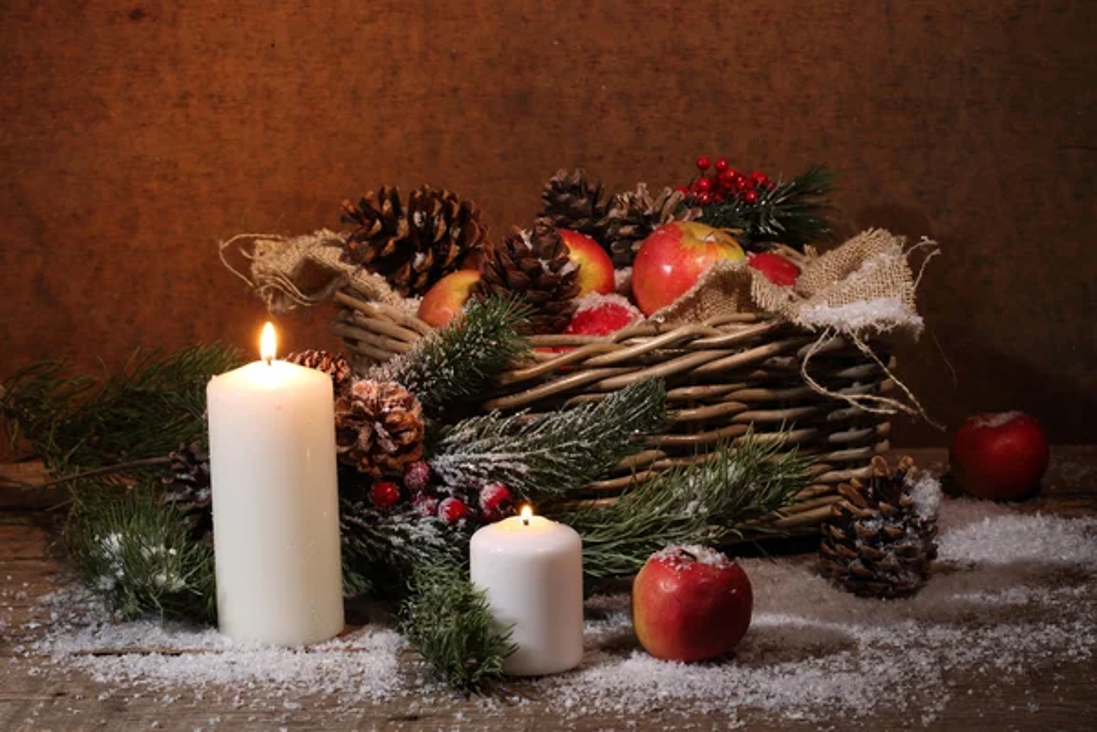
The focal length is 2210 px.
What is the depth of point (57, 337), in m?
1.688
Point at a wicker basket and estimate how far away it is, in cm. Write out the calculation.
Pixel: (697, 390)
Endpoints: (335, 330), (889, 423)
Apparent size = √((889 − 335)² + (423 − 330)²) = 562 px
True size ≈ 34.2 cm
Distance from the camera = focal length × true size / apparent size = 2210 × 34.2 / 562 = 134.5 cm
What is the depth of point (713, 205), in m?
1.508
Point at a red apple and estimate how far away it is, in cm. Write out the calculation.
Pixel: (690, 604)
Endpoints: (633, 613), (752, 593)
Apparent size = √((752 − 633)² + (613 − 593)²) = 121 px
True size ≈ 6.5 cm
Distance from the camera = focal length × true size / apparent size = 2210 × 6.5 / 121 = 118.7 cm
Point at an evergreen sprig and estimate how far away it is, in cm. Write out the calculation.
Pixel: (688, 505)
Endpoints: (584, 548), (803, 460)
Apparent size = √((803 − 584)² + (548 − 460)²) = 236 px
True size ≈ 13.9 cm
Distance from the camera = focal length × true size / apparent size = 2210 × 13.9 / 236 = 130.2 cm
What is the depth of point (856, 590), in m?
1.301
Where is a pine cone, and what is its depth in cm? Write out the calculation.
Pixel: (414, 235)
Endpoints: (348, 236), (487, 233)
Apparent size = √((487 − 348)² + (236 − 233)²) = 139 px
True size ≈ 9.2 cm
Distance from the camera = focal length × true size / apparent size = 2210 × 9.2 / 139 = 146.3 cm
